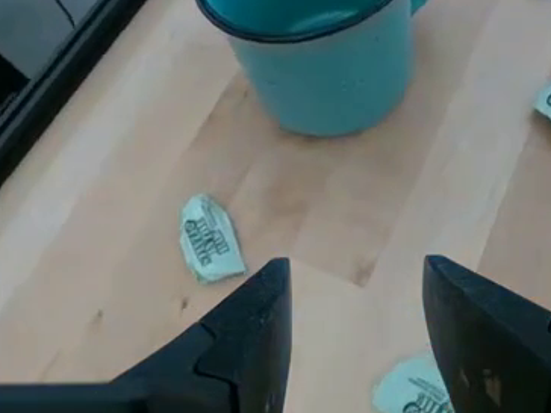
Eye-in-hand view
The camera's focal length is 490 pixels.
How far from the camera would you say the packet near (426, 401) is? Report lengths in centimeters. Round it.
22 centimeters
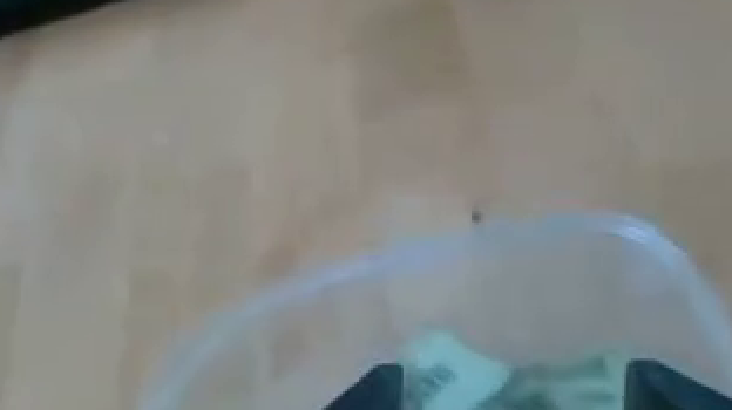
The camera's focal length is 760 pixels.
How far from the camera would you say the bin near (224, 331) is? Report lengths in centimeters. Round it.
23 centimeters
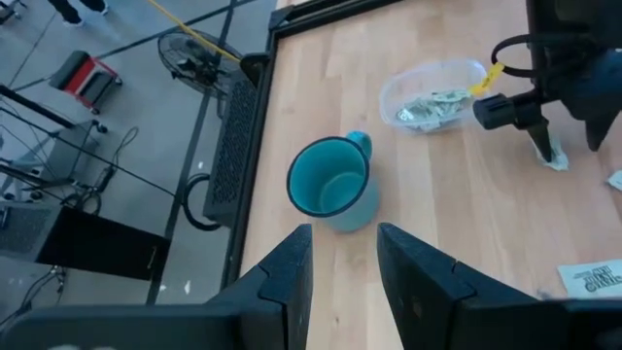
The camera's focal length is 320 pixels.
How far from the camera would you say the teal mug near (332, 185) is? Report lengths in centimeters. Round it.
49 centimeters
